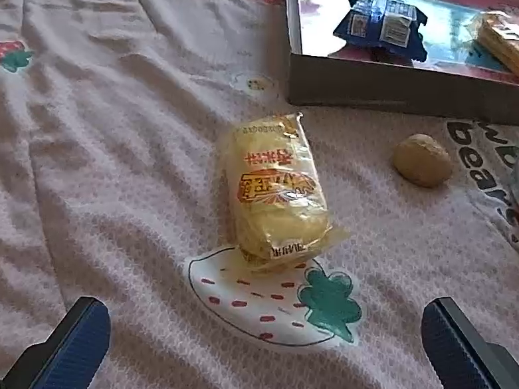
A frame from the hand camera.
the yellow cake packet located at (x=281, y=215) to the blue snack pack located at (x=377, y=20) straight line:
19.3 centimeters.
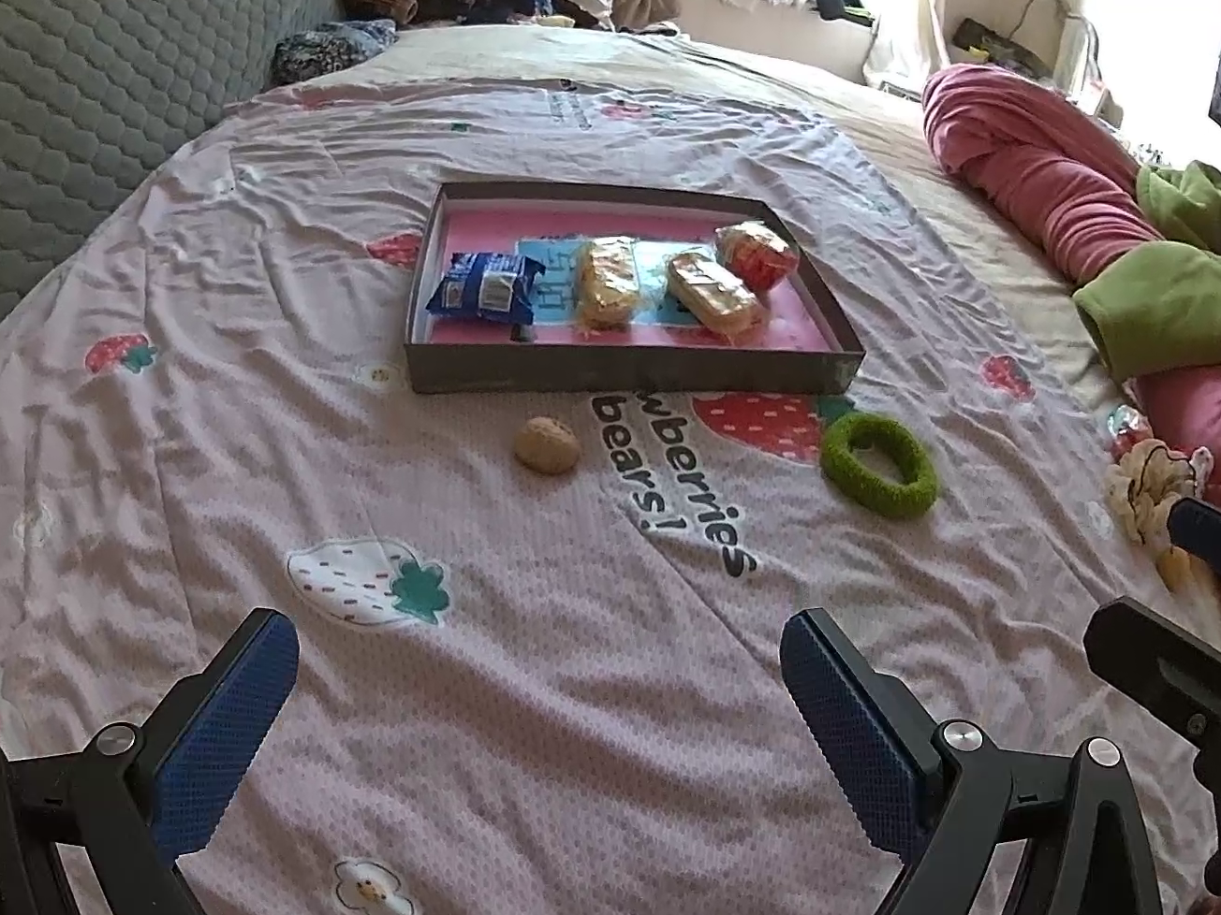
the sheet located at (x=540, y=728) to the blue snack packet located at (x=483, y=284) straight line:
27.8 centimeters.
